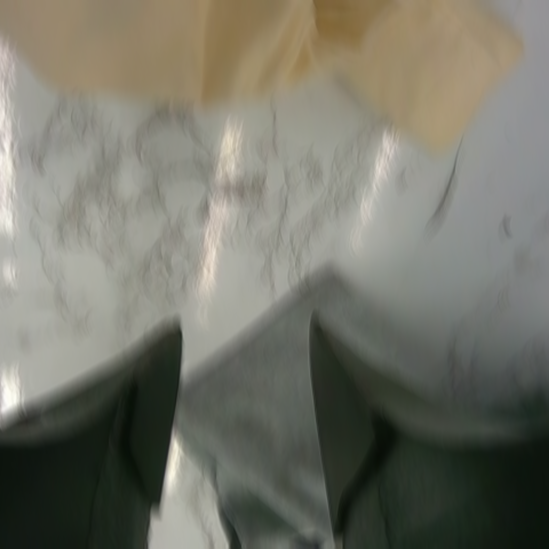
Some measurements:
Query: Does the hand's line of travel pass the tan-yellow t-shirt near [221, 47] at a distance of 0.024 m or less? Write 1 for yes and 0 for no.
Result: 0
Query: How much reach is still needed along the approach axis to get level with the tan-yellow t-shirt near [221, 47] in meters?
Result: 0.079 m.
